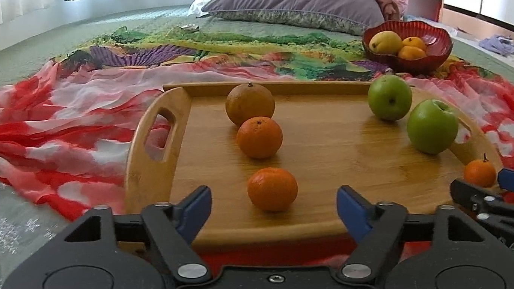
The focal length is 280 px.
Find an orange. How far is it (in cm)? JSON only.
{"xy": [272, 187], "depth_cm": 19.0}
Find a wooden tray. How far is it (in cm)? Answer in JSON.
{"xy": [336, 143], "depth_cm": 28.2}
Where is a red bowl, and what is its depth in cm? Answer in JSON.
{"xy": [439, 44], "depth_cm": 55.3}
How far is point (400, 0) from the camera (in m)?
1.283
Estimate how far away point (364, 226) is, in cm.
10.0
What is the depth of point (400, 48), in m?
0.554
